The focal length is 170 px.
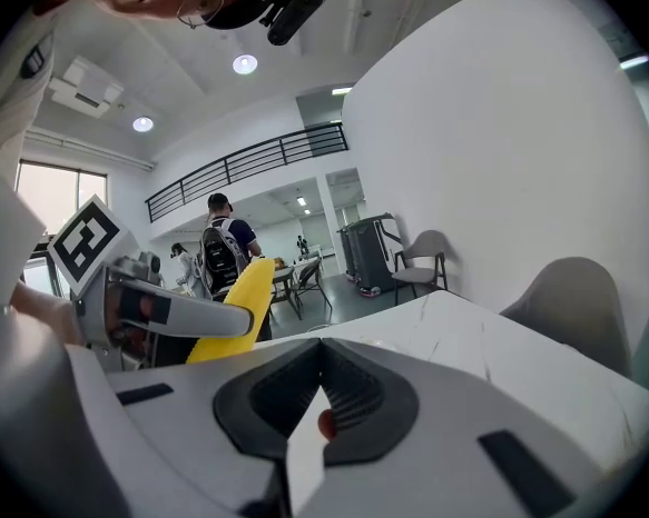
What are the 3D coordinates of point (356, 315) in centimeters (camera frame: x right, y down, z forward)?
(38.5, 66.8, 193.5)

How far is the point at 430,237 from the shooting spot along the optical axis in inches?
62.15

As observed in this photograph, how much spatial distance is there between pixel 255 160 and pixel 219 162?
101.2 centimetres

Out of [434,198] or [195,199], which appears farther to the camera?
[195,199]

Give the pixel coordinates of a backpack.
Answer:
(224, 257)

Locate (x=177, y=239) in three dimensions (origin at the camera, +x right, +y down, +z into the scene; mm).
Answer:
(-5170, -688, 4777)

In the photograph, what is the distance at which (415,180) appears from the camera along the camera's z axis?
1.695 meters

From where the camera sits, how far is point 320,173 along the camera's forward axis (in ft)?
11.729

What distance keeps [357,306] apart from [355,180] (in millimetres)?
3836

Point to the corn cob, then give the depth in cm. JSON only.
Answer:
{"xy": [256, 289], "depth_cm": 15.4}

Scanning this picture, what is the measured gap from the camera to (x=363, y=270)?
2.296 meters

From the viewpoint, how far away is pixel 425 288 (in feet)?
6.749

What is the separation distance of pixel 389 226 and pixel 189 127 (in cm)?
595.8

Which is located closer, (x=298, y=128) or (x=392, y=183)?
(x=392, y=183)

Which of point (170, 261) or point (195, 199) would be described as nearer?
point (195, 199)

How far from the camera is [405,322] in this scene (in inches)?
16.41

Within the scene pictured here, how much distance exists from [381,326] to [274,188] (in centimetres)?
387.3

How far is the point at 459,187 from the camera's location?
1.132 m

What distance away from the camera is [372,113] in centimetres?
198.0
